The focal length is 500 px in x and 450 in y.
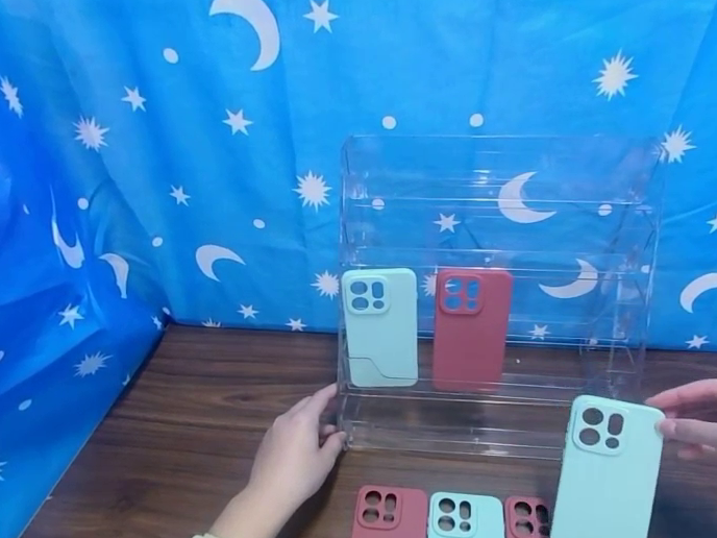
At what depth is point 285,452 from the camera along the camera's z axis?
1.516 ft

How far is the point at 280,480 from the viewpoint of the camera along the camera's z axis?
0.444m

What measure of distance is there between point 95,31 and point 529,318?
24.45 inches

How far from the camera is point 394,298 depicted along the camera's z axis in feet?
1.679

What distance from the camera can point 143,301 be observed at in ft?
2.453

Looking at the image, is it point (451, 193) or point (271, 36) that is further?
point (451, 193)

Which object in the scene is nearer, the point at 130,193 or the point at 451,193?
the point at 451,193

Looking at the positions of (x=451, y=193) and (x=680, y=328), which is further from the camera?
(x=680, y=328)

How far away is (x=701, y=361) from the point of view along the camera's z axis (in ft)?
2.267

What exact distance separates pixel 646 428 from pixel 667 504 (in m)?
0.151

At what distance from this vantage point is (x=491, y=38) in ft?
1.520

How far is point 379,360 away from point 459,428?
156 millimetres

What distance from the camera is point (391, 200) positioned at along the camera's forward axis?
0.598 meters

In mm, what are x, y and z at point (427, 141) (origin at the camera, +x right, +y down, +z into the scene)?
(75, -151, 549)

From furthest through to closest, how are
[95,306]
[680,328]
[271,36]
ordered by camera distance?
[680,328] > [95,306] > [271,36]

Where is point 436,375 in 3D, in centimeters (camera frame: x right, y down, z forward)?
(8.6, 13.1, 54.0)

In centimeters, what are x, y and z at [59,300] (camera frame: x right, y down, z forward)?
(-29.6, 3.6, 51.4)

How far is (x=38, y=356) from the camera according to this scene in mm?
501

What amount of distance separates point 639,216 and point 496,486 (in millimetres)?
366

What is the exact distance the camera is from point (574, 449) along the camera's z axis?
1.382 feet

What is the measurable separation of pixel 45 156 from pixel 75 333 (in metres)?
0.206

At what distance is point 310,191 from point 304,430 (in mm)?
302

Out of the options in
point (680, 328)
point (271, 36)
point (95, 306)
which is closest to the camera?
point (271, 36)
